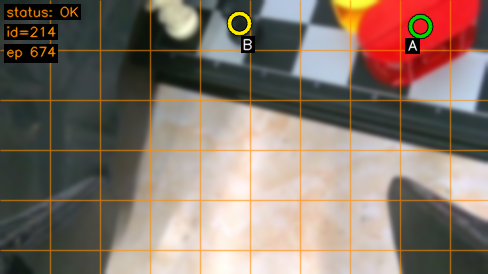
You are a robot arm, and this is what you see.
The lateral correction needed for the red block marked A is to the right.
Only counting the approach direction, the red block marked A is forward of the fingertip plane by 11 centimeters.
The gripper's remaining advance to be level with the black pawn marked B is 16 centimeters.
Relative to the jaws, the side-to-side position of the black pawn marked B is 1 centimeter to the left.
